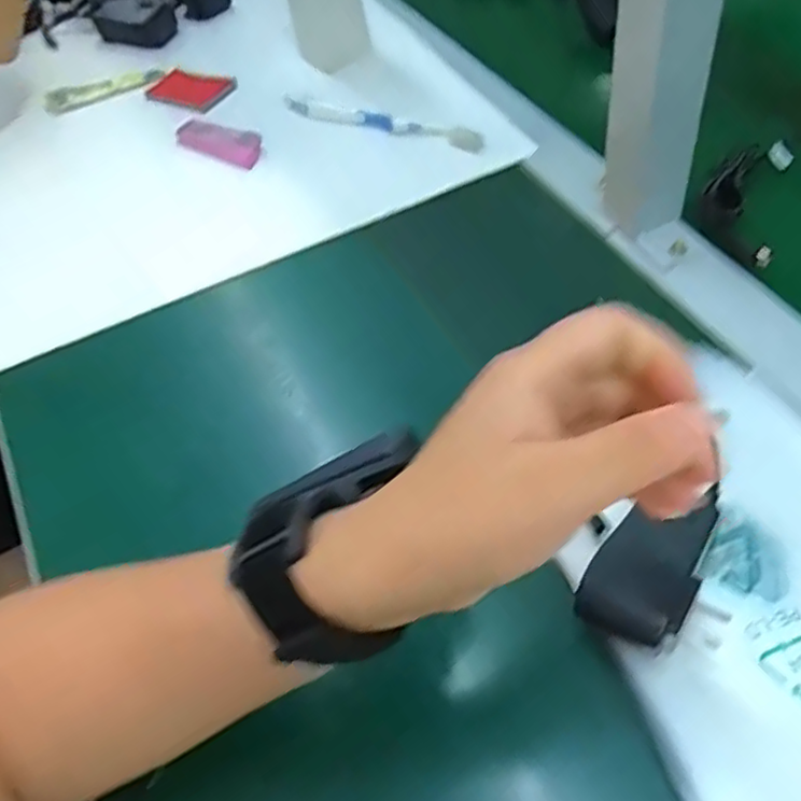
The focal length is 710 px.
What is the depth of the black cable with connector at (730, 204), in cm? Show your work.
Opposite edges: (781, 139), (753, 270)
Real span parallel to the image plane ≈ 9.7 cm
Span in the image = √((781 - 753)² + (270 - 139)²) = 134 px
Distance from the camera = focal length × real span / span in the image = 710 × 9.7 / 134 = 51.4 cm
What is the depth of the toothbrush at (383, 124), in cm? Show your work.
Opposite edges: (284, 101), (482, 143)
Real span parallel to the image plane ≈ 16.9 cm
Span in the image = √((482 - 284)² + (143 - 101)²) = 202 px
Distance from the camera = focal length × real span / span in the image = 710 × 16.9 / 202 = 59.4 cm
